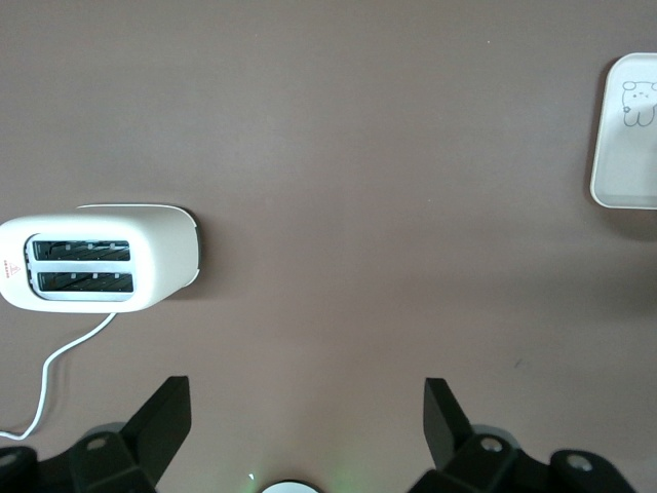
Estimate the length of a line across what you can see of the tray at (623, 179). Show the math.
Physical size ≈ 21.8 cm
Edge pixels: (623, 57), (623, 207)
Size in the image = 207 - 57 = 150 px
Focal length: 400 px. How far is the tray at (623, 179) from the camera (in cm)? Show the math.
Distance = focal length · physical size / size in the image = 400 · 21.8 / 150 = 58.1 cm
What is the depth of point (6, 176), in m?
0.66
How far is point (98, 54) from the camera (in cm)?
61.2
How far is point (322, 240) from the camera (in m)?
0.65
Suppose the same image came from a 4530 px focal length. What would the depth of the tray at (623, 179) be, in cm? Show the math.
Distance = focal length · physical size / size in the image = 4530 · 21.8 / 150 = 658.4 cm
